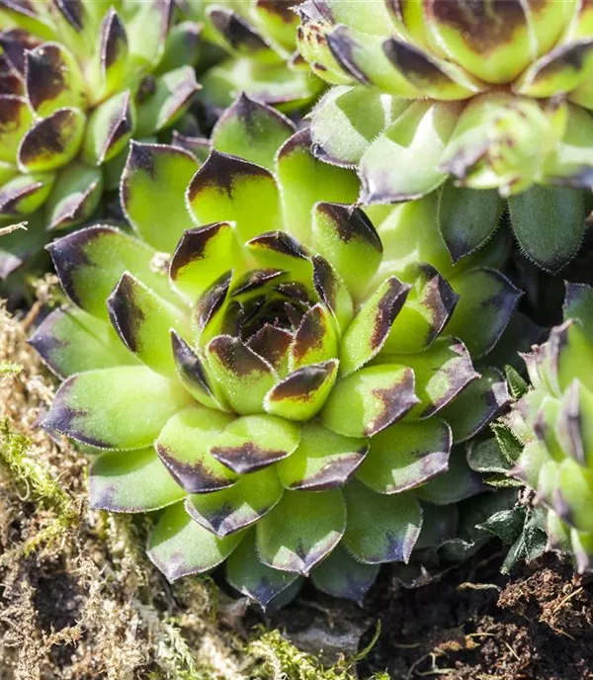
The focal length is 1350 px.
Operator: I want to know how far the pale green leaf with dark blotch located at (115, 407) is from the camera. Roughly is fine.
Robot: 22 cm
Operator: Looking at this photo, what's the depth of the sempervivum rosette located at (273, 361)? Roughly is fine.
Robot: 22 cm
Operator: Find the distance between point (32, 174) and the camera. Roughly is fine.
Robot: 24 cm
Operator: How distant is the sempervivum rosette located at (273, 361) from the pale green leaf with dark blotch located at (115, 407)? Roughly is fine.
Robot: 3 cm
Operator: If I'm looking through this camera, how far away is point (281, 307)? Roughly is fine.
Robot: 23 cm
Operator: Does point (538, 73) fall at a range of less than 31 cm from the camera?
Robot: yes
